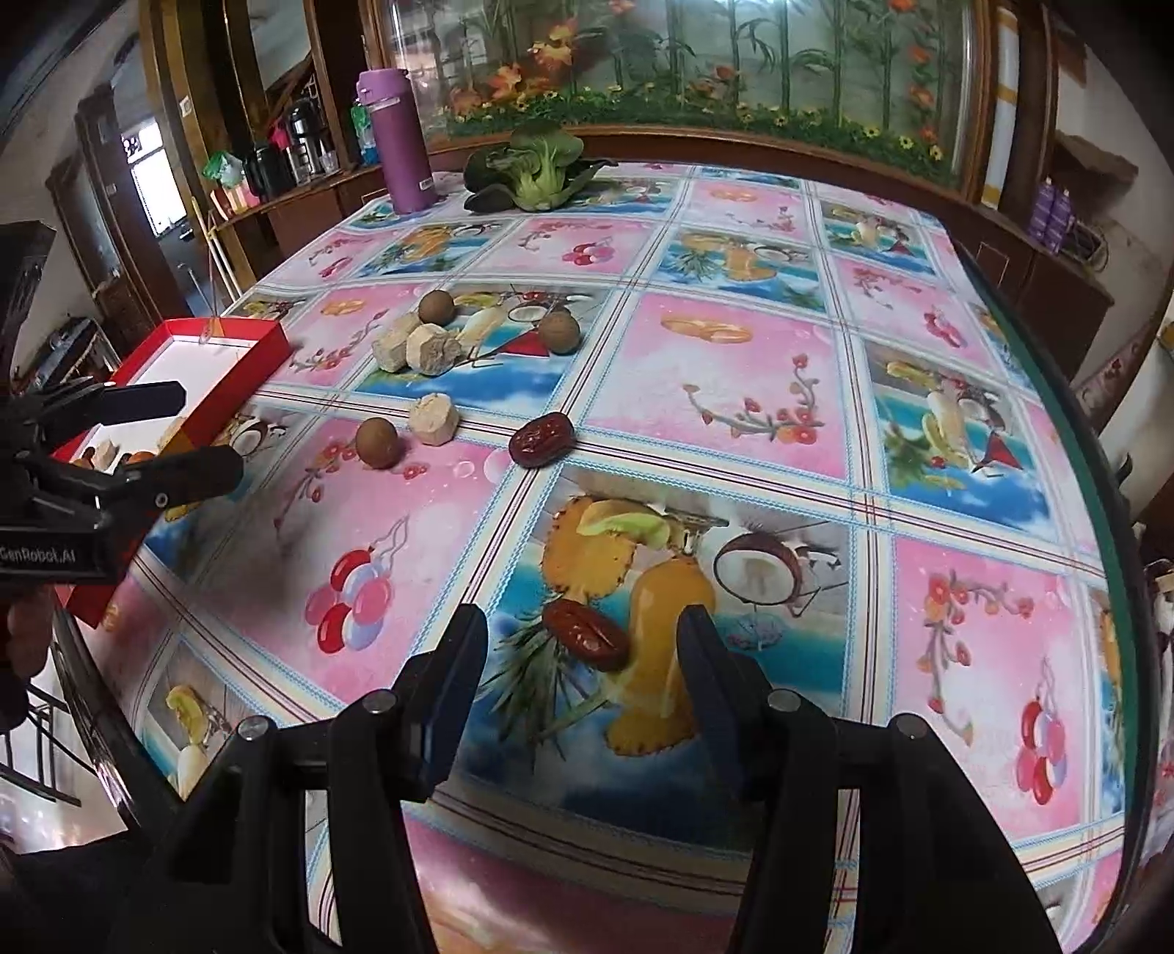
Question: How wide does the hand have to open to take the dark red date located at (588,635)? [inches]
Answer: 0.6in.

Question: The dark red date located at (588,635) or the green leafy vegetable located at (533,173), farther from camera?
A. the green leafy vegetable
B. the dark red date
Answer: A.

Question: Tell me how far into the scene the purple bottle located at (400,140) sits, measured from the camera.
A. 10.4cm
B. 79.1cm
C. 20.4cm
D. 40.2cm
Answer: D.

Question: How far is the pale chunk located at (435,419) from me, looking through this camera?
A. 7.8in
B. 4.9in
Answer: A.

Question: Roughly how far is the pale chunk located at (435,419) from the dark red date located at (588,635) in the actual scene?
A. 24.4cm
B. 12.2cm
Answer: B.

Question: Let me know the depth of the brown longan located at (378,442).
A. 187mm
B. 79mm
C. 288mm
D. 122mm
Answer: A.

